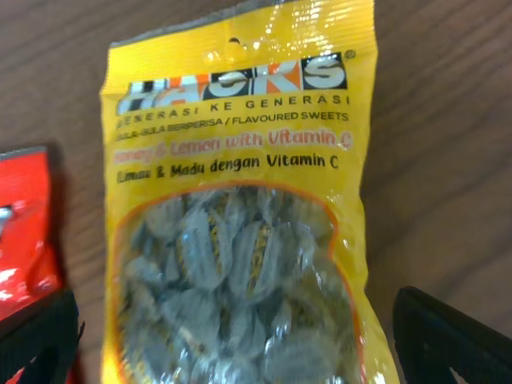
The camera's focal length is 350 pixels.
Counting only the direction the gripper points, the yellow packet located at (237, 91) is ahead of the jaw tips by 2.4 in.
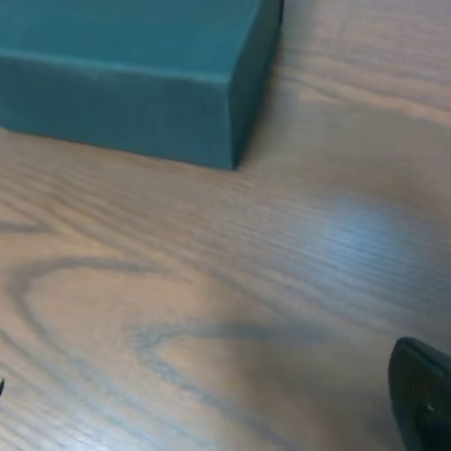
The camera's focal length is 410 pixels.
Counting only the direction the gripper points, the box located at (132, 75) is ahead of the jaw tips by 7.3 in.
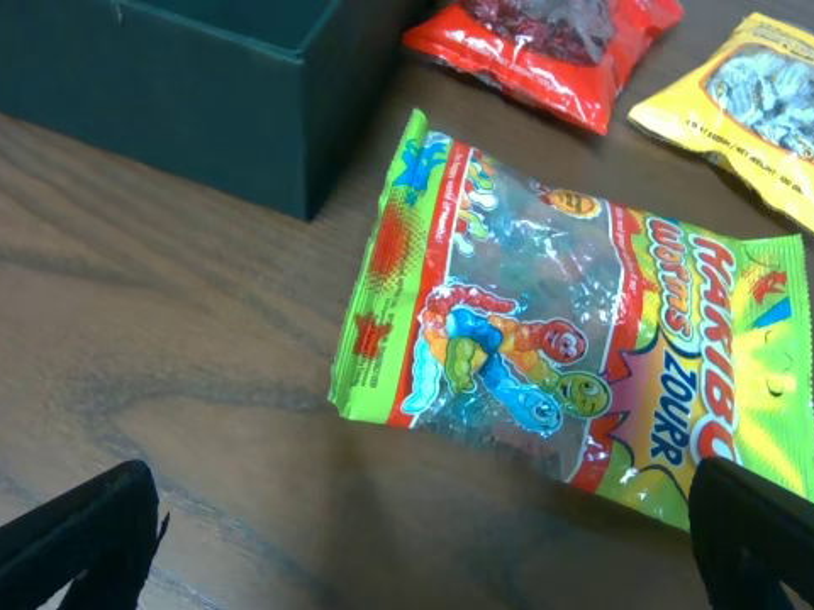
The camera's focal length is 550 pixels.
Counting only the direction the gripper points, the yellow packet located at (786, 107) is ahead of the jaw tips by 8.7 in.
